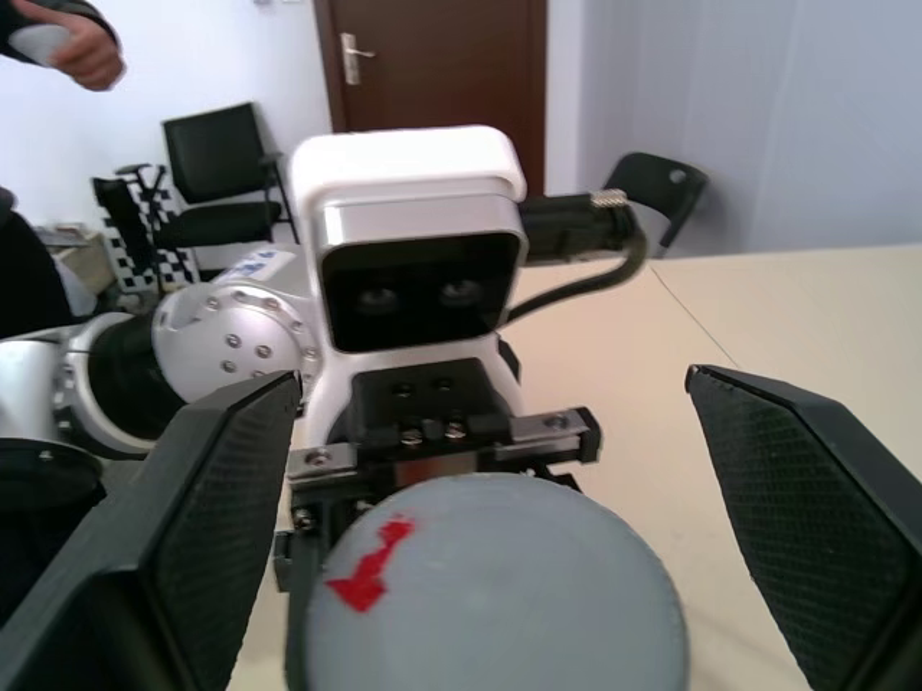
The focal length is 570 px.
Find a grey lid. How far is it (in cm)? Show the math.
Location: (523, 589)
Edges: (317, 583), (670, 583)
Span in the image = 670 - 317 = 353 px
True span ≈ 5.1 cm
Distance from the camera = focal length * true span / span in the image = 570 * 5.1 / 353 = 8.2 cm
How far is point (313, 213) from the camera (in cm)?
11.3
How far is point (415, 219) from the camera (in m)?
0.11
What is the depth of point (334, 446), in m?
0.13
